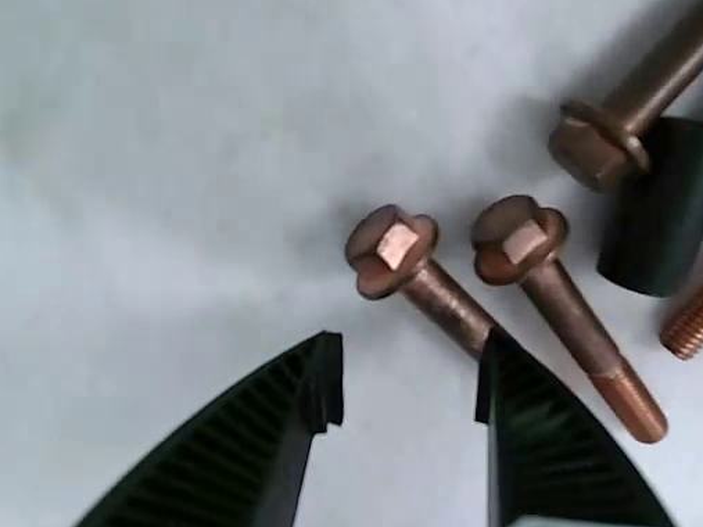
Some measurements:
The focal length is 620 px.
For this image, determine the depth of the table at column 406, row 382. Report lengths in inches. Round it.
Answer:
6 inches.
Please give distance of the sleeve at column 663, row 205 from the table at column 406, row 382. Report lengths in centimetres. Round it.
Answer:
7 centimetres.
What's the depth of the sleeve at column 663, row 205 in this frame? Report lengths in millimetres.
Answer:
123 millimetres.
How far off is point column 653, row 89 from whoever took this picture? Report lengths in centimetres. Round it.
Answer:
12 centimetres.
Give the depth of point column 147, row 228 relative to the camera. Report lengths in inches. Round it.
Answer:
5 inches.
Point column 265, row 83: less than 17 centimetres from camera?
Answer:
Yep.
